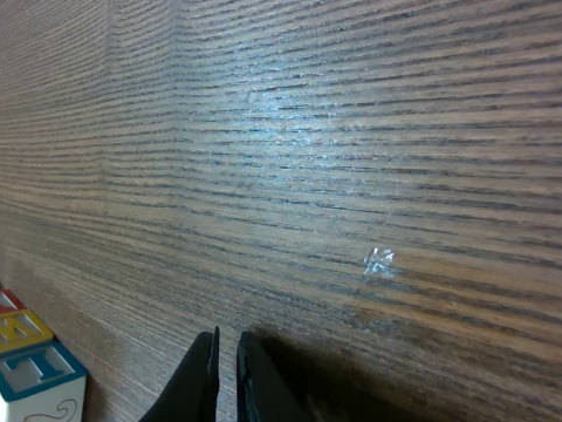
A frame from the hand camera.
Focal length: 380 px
To bring the tool in line with the animal-marked cube at (34, 385), nudge it left.
The remaining forward travel before the fingers are even with the animal-marked cube at (34, 385) is 2.8 cm.
Going by the hand-eye camera, the hand must shift toward the animal-marked cube at (34, 385) down.
